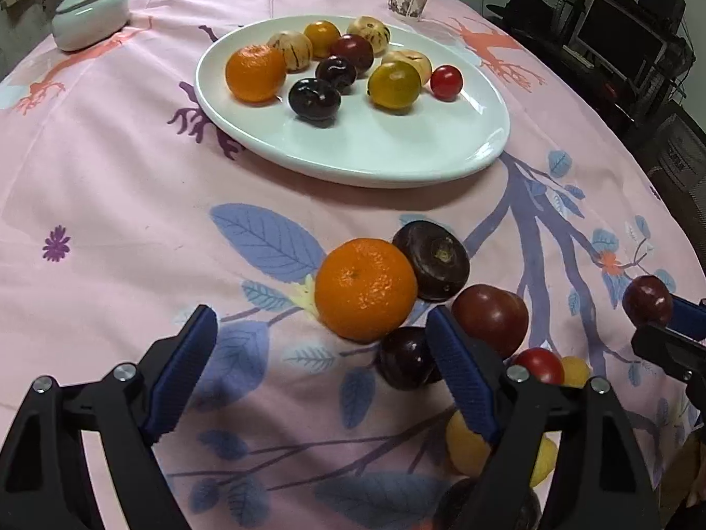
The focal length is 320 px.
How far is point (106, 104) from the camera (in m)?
0.24
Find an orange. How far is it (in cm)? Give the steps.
Location: (365, 283)
Endpoints: (319, 317), (408, 262)
Span in the image = √((408 − 319)² + (317 − 262)²) = 105 px
Actual span ≈ 4.6 cm
Depth = focal length × actual span / span in the image = 320 × 4.6 / 105 = 14.0 cm
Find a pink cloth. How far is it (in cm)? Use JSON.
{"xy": [88, 208], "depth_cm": 16.9}
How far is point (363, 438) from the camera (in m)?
0.11
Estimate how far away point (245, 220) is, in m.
0.17
